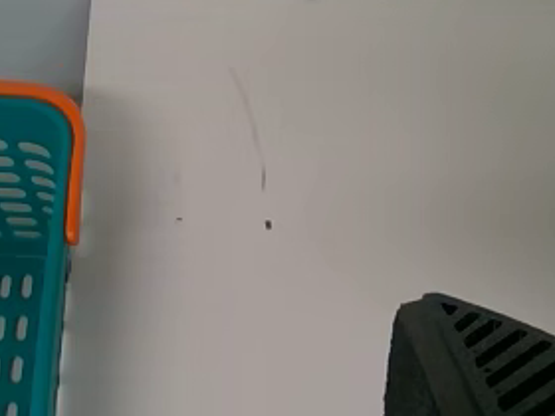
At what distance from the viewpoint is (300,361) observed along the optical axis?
45.4cm

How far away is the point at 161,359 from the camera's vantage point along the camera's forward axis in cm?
45.1

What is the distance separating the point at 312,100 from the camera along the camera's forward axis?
1.800ft

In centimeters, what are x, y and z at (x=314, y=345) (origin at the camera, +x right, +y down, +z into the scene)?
(2.1, 8.2, 45.9)

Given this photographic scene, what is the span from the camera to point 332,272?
48.4 cm

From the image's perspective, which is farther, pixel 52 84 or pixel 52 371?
pixel 52 84

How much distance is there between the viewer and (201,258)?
48.5 centimetres

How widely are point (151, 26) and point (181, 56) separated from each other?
0.121ft

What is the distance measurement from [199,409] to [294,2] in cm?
31.7

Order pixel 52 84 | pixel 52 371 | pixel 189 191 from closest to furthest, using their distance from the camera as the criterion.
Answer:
pixel 52 371 → pixel 189 191 → pixel 52 84

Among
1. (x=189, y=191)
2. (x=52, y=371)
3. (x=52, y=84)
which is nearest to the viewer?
(x=52, y=371)

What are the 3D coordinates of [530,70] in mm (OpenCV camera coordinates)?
(179, -97, 569)

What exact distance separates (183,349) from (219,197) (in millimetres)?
107

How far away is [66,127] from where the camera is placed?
1.517ft

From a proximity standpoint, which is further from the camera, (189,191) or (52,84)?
(52,84)

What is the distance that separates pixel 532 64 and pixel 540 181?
0.099 m

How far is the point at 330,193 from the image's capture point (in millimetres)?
512

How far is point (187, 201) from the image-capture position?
0.505 m

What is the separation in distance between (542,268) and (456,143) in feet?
0.335

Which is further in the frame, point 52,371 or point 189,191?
point 189,191

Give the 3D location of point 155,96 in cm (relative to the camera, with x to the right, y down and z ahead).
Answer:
(-8.6, -7.9, 54.6)

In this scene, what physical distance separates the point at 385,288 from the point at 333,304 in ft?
0.111

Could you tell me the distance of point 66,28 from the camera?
643 millimetres
